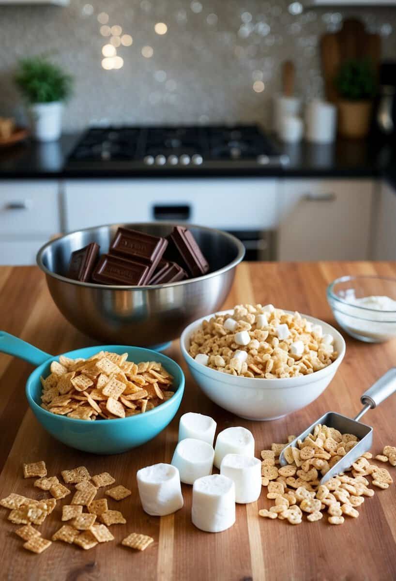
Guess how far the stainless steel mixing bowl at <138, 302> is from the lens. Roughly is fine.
118 centimeters
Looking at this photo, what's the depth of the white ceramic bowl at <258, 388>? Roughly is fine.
106 centimeters
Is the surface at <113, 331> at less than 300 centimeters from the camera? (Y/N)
Y
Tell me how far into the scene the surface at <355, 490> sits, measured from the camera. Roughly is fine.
99 centimeters
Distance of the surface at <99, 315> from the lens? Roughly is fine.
119 centimeters
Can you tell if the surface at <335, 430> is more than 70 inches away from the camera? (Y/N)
N
